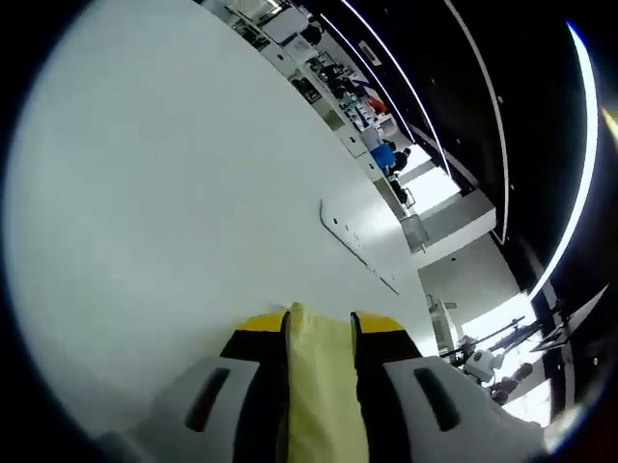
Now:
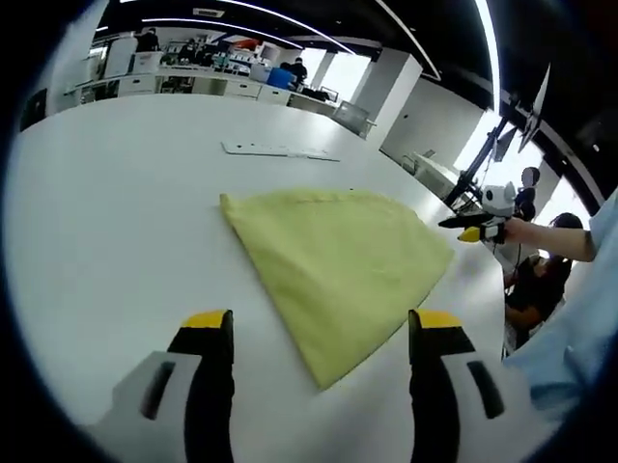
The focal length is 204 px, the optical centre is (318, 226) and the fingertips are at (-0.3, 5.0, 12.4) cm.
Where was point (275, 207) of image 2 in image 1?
[337, 348]
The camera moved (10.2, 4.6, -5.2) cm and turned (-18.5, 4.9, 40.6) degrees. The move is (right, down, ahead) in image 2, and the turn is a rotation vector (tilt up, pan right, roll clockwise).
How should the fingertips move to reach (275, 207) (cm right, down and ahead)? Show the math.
In image 1: (337, 348)
Lens distortion: too large to triangulate
Depth by eye ≈ 24.6 cm
Right of the camera = (x - centre x) · depth / focal length = (275 - 318) · 24.6 / 204 = -5.2 cm
Down from the camera = (y - centre y) · depth / focal length = (207 - 226) · 24.6 / 204 = -2.3 cm
Offset = (right, down, depth) - fingertips = (-5.2, -2.3, 24.6) - (-0.3, 5.0, 12.4) = (-4.9, -7.3, 12.2) cm
Would the fingertips close on that exact spot? no
